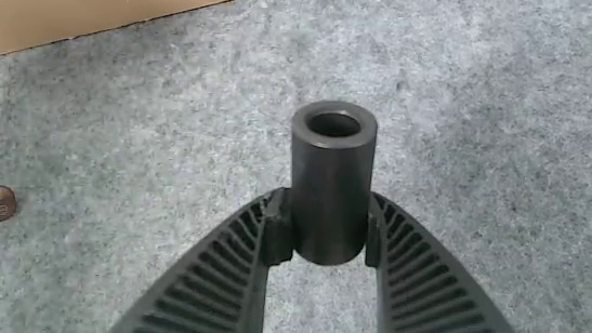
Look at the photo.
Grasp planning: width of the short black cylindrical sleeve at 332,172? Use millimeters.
19 millimeters
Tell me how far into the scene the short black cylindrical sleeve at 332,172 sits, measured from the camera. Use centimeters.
11.1 centimeters
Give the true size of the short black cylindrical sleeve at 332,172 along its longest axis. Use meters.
0.042 meters
